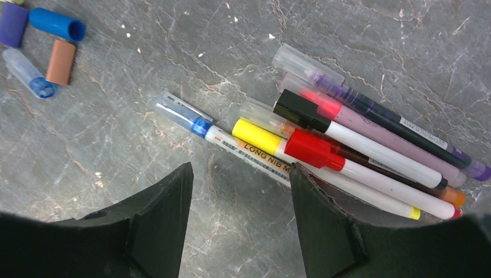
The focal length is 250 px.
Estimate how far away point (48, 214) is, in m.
0.194
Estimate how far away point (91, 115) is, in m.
0.184
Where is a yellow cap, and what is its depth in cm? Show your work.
Position in the image: (266, 141)
Edge pixels: (235, 125), (278, 147)
Apparent size = sqrt((278 - 235)^2 + (147 - 125)^2) = 48 px
Real size ≈ 3.0 cm
Depth = focal length * real size / apparent size = 250 * 3.0 / 48 = 15.6 cm
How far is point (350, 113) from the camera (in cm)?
14.7
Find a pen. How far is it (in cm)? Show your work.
Position in the image: (331, 109)
Edge pixels: (283, 80), (462, 183)
Apparent size = sqrt((462 - 283)^2 + (183 - 80)^2) = 207 px
Real size ≈ 11.9 cm
Depth = focal length * real size / apparent size = 250 * 11.9 / 207 = 14.4 cm
